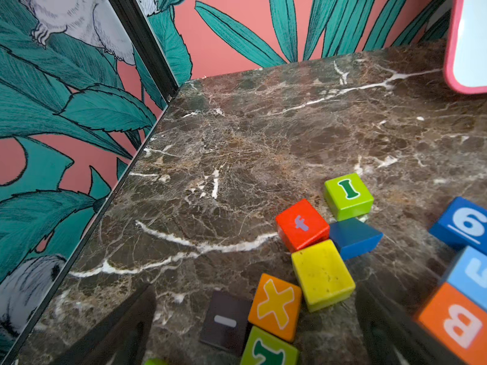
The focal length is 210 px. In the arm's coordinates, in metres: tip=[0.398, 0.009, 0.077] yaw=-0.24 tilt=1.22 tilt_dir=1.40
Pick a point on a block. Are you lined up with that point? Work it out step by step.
Block: at (327, 284)
Spot straight below the gripper: (269, 314)
Error right in the image ≈ 0.037 m
Error up in the image ≈ 0.011 m
Image right, in the arm's axes = (cos(yaw), sin(yaw)) = (cos(-0.24), sin(-0.24)) = (0.971, -0.238)
Image up, in the arm's axes = (-sin(yaw), cos(yaw)) = (0.238, 0.971)
Move = error right × image right + error up × image up = 0.037 × (0.971, -0.238) + 0.011 × (0.238, 0.971) = (0.039, 0.002) m
Target = tip + move = (0.398, 0.009) + (0.039, 0.002) = (0.437, 0.011) m
Length of the move = √(0.039² + 0.002²) = 0.039 m
Lined up (within 0.02 m)? 0.039 ≥ 0.02, so no
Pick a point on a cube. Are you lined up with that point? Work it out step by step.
Cube: at (303, 228)
Spot straight below the gripper: (269, 314)
Error right in the image ≈ 0.029 m
Error up in the image ≈ 0.046 m
Image right, in the arm's axes = (cos(yaw), sin(yaw)) = (cos(-0.24), sin(-0.24)) = (0.971, -0.238)
Image up, in the arm's axes = (-sin(yaw), cos(yaw)) = (0.238, 0.971)
Move = error right × image right + error up × image up = 0.029 × (0.971, -0.238) + 0.046 × (0.238, 0.971) = (0.039, 0.038) m
Target = tip + move = (0.398, 0.009) + (0.039, 0.038) = (0.437, 0.047) m
Length of the move = √(0.039² + 0.038²) = 0.054 m
Lined up (within 0.02 m)? 0.054 ≥ 0.02, so no
